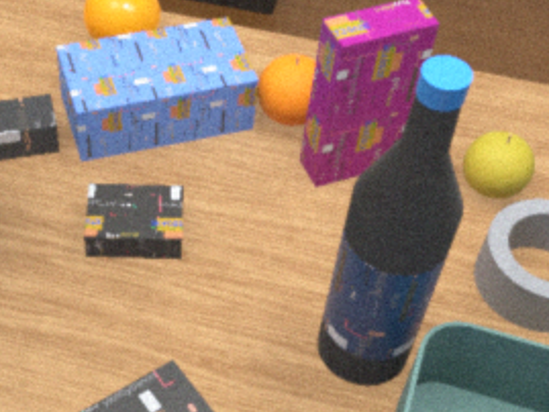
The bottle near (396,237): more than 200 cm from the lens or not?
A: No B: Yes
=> A: No
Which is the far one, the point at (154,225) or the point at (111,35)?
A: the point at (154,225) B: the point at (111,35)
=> B: the point at (111,35)
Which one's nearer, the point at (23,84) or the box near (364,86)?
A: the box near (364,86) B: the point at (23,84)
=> A: the box near (364,86)
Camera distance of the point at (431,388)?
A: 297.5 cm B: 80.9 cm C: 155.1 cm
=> B: 80.9 cm
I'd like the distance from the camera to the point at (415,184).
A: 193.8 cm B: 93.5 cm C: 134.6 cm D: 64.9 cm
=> D: 64.9 cm
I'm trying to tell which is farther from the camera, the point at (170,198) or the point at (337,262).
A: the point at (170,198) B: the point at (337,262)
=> A: the point at (170,198)
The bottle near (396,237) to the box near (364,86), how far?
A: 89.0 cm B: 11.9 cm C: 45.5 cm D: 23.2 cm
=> D: 23.2 cm
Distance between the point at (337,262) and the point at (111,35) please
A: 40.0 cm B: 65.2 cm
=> A: 40.0 cm
